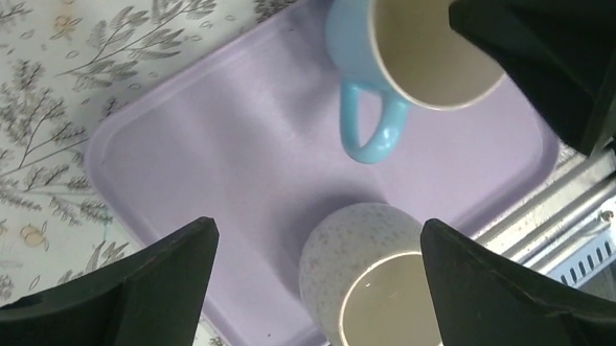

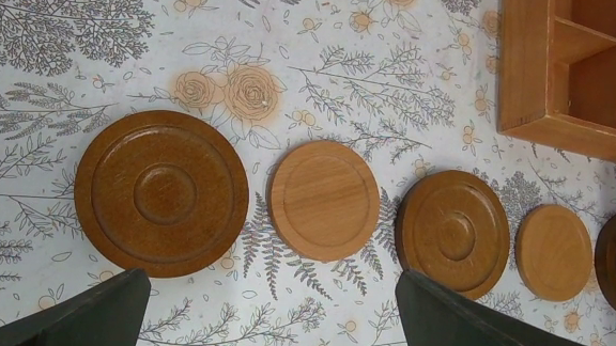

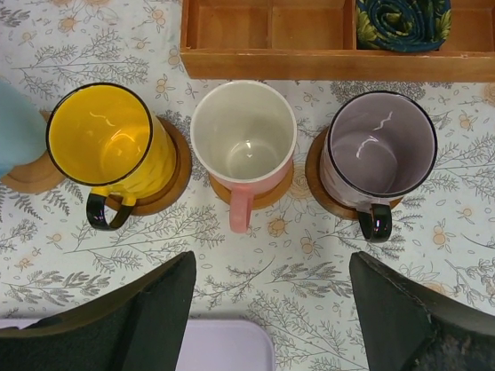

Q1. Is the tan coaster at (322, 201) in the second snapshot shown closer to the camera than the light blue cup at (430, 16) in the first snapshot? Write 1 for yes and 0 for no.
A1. 0

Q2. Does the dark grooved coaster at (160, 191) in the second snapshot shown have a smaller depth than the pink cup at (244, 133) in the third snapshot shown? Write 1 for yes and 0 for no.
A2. 1

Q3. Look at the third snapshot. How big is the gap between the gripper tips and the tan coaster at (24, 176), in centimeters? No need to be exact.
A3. 35 centimetres

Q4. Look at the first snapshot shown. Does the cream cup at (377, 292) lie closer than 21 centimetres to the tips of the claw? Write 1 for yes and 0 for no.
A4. 1

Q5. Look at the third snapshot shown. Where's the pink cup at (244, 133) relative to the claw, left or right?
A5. left

